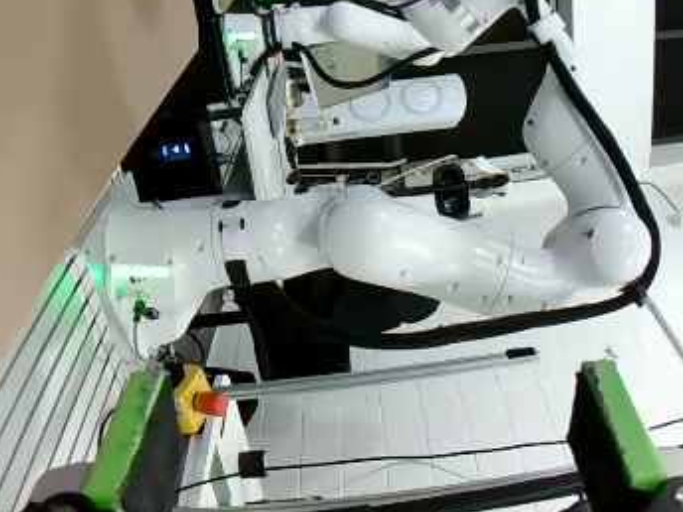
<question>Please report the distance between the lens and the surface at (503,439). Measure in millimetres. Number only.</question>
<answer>3233</answer>
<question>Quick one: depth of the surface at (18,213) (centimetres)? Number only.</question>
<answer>41.9</answer>
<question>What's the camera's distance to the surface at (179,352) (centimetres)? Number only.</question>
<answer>114.7</answer>
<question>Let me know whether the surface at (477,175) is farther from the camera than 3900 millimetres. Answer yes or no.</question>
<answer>no</answer>
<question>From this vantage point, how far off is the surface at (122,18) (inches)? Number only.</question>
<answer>25.5</answer>
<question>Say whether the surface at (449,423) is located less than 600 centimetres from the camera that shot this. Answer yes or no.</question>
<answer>yes</answer>
